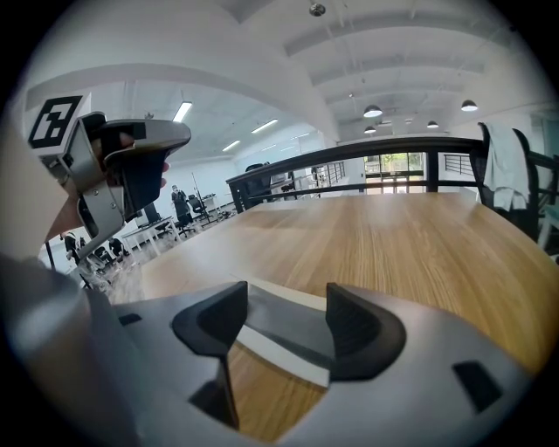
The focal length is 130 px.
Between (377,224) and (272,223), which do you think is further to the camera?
(272,223)

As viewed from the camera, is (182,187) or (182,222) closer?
(182,222)

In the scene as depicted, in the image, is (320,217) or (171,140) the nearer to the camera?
(171,140)

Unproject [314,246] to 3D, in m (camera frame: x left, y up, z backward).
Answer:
(-0.074, -0.060, -0.287)

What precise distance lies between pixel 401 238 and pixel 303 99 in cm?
358.4

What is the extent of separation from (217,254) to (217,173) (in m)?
6.597

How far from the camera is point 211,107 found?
9.636 feet

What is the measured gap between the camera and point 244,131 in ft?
15.569

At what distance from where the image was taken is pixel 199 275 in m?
0.269

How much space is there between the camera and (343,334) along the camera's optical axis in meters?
0.061

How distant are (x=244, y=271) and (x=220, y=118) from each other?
5304 mm

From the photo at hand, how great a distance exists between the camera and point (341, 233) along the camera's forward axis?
1.028ft

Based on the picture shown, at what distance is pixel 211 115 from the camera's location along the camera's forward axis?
10.860 ft

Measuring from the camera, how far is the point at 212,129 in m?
4.088

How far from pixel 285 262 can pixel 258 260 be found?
64 millimetres

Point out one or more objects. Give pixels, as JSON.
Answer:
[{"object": "case", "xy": [279, 336]}]

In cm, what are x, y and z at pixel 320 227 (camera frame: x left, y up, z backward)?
(-11.2, -2.2, -37.5)

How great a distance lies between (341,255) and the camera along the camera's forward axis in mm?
236
